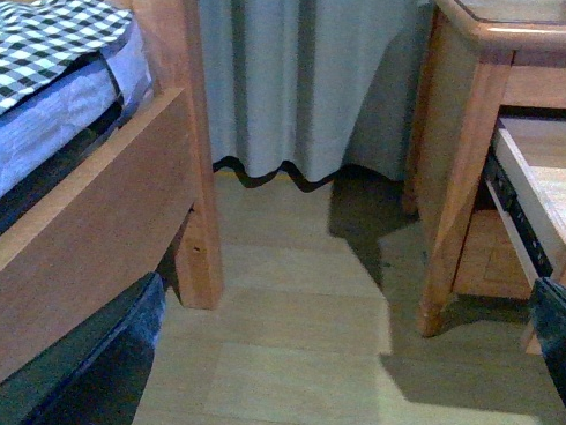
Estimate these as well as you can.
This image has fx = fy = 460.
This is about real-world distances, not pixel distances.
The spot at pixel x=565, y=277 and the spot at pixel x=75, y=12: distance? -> 49.3 cm.
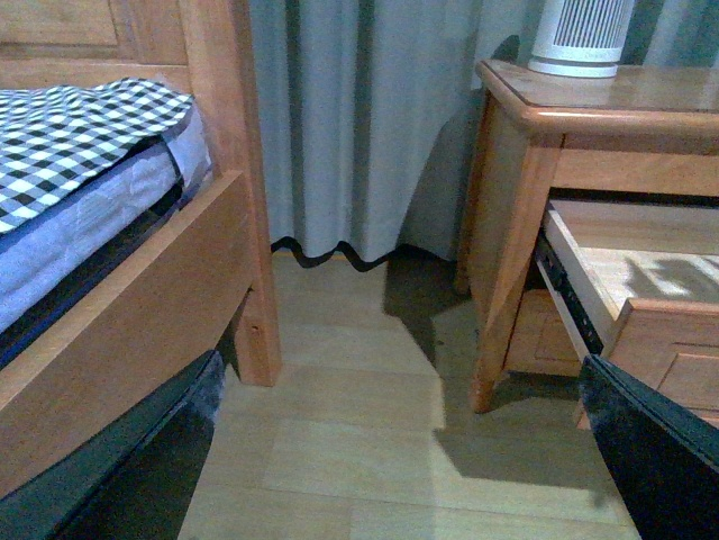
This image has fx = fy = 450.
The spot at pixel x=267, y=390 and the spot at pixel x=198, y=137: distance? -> 43.4 cm.
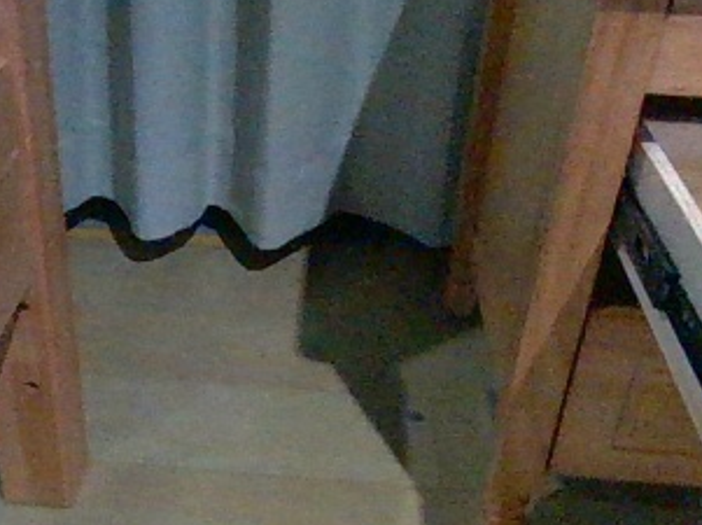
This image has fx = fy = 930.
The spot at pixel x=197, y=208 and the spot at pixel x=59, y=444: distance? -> 46.0 cm.
